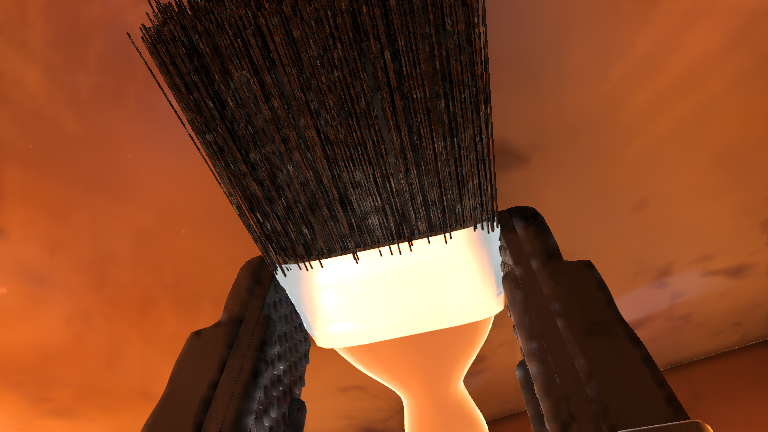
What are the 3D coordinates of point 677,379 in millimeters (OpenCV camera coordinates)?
(139, 78, 292)

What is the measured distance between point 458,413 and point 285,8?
15.2cm

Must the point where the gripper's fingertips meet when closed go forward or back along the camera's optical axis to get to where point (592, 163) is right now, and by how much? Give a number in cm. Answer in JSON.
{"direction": "forward", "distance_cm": 3.5}

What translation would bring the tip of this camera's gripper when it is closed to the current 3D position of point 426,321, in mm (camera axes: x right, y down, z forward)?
(7, 10, 1)

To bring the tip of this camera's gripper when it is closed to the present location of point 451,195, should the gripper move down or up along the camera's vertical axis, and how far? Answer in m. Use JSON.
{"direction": "up", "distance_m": 0.020}

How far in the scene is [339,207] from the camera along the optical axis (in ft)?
0.394

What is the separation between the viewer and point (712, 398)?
11.07 inches

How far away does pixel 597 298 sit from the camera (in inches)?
4.09

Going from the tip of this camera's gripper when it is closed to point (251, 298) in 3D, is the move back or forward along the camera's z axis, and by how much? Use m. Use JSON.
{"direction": "back", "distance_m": 0.022}

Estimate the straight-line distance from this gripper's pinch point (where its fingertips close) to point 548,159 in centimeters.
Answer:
6.4

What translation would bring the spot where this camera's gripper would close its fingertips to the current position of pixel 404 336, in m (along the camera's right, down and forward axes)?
(0.002, 0.015, 0.006)

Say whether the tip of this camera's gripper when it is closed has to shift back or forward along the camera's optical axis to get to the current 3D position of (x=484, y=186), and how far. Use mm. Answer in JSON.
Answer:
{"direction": "back", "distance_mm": 31}

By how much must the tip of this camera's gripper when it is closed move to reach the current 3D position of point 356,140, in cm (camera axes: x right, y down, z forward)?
(-0.8, -2.9, -4.4)

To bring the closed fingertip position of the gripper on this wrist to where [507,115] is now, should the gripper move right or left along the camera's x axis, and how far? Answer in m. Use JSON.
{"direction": "right", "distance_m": 0.031}

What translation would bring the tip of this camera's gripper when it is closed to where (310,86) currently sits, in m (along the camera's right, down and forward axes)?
(-0.016, -0.038, -0.050)

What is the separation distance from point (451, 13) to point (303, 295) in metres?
0.074

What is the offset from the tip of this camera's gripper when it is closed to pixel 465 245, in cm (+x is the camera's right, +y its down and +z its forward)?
(1.4, -1.0, -2.0)

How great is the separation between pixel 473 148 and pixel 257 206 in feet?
0.140

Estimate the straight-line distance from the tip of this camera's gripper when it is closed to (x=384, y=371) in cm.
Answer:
3.6

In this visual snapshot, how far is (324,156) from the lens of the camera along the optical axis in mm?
113
